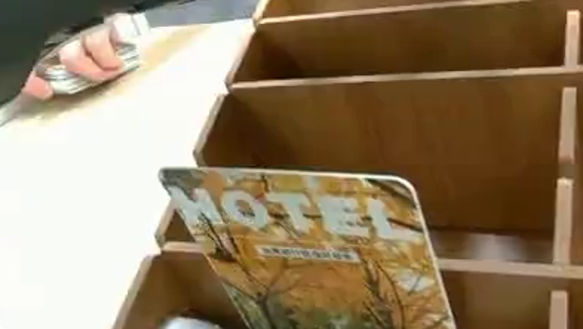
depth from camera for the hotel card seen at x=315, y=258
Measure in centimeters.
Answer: 13 cm.
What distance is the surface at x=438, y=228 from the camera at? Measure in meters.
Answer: 0.19 m.
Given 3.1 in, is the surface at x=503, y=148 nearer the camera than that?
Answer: No.
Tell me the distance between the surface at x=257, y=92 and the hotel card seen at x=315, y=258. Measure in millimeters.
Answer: 64 mm.
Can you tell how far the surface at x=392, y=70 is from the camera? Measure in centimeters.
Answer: 18 cm.
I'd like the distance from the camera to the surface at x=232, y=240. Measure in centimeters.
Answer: 14 cm.
